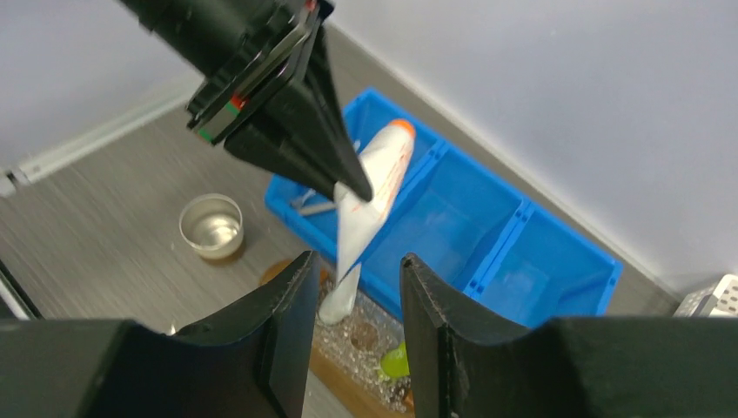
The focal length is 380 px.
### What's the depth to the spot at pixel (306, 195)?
From where the picture was taken, the spot at pixel (306, 195) is about 60.6 centimeters away.

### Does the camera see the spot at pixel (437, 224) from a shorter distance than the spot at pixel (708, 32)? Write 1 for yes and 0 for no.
0

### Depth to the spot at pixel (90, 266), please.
The camera is separated from the spot at pixel (90, 266) by 51.3 centimeters.

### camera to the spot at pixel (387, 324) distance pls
The depth of the spot at pixel (387, 324) is 49.5 centimeters.

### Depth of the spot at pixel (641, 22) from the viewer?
The range from the camera to the spot at pixel (641, 22) is 47.7 centimeters.

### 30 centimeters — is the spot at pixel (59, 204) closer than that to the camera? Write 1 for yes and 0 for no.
0

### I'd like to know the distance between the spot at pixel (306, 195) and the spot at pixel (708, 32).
Straight-line distance, the spot at pixel (306, 195) to the spot at pixel (708, 32): 55.7 centimeters.

